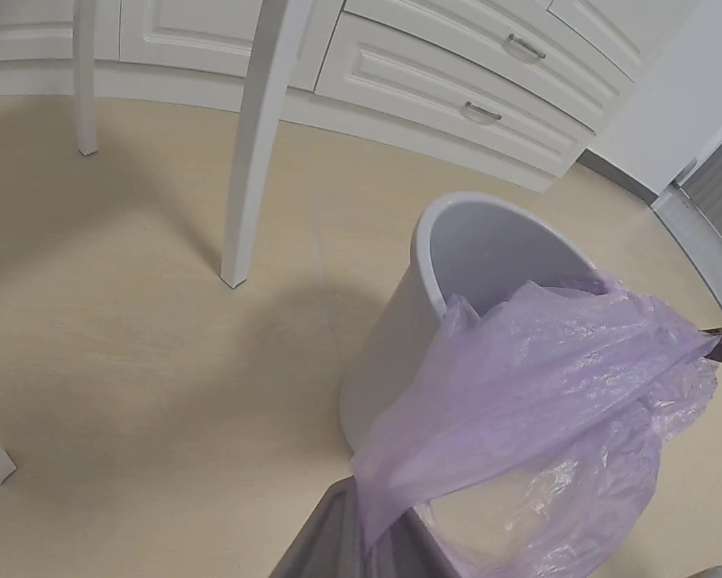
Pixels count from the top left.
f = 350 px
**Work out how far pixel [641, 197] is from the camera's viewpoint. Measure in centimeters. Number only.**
194.0

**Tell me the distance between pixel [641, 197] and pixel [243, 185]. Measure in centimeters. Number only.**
265.3

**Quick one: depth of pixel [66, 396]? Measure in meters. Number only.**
0.270

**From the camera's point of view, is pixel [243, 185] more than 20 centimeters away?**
yep

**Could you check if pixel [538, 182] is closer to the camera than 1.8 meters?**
yep

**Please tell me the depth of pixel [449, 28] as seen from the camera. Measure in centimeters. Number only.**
59.9

